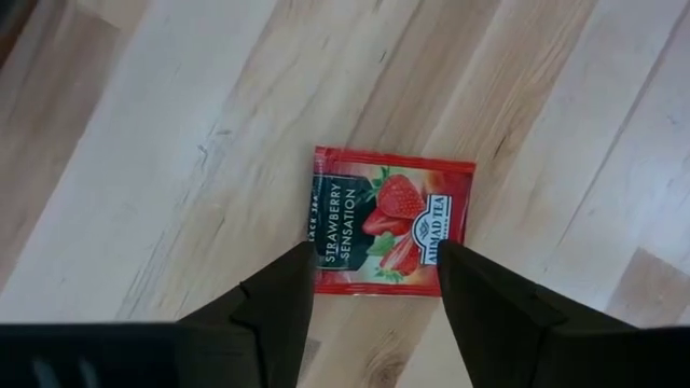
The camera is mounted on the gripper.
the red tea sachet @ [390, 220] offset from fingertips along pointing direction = 0.05 meters
